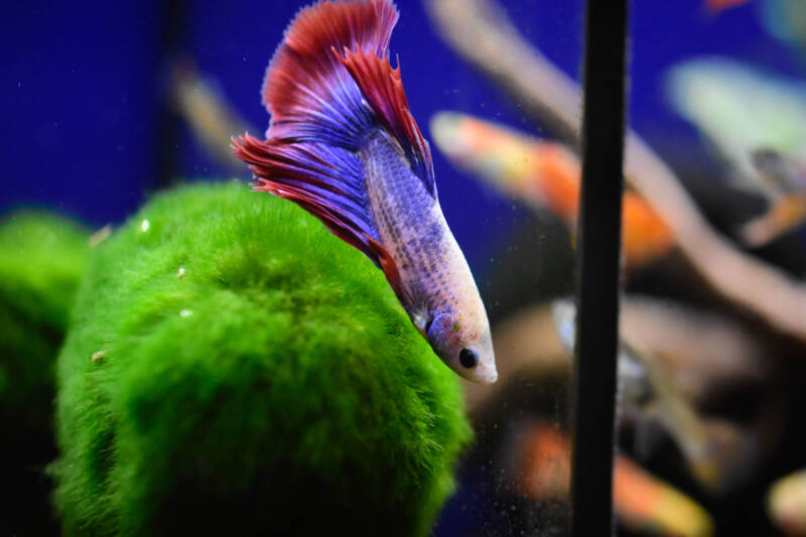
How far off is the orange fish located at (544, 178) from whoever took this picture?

0.14m

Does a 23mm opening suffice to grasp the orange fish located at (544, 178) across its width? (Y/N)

Y

